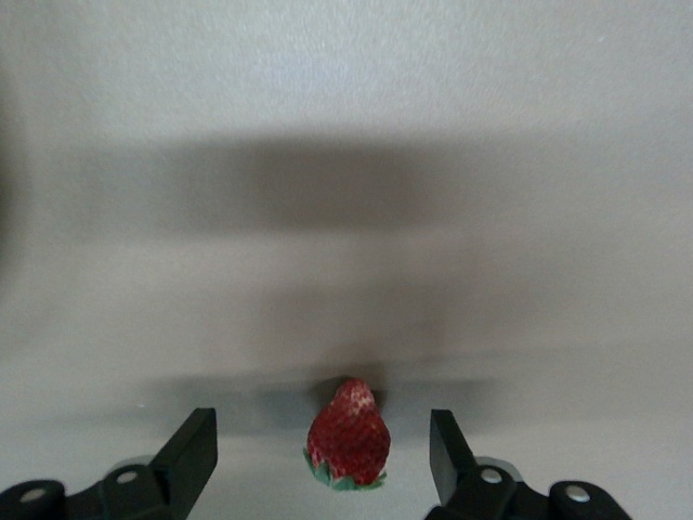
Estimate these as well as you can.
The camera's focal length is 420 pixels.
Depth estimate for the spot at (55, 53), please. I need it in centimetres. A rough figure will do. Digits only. 12
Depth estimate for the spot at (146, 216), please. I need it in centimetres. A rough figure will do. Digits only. 13
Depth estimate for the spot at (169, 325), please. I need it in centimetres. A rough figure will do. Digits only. 15
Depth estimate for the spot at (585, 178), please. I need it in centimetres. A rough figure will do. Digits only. 13
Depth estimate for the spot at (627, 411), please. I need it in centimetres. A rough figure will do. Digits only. 17
